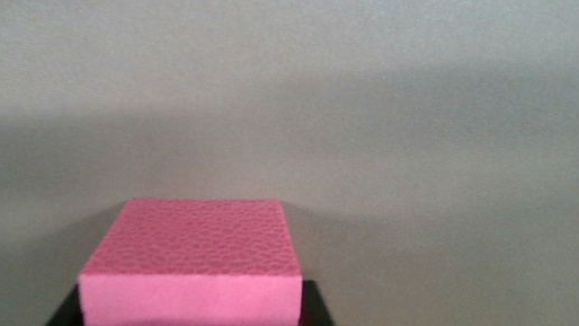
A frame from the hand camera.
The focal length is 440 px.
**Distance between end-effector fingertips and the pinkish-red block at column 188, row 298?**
about 49 millimetres

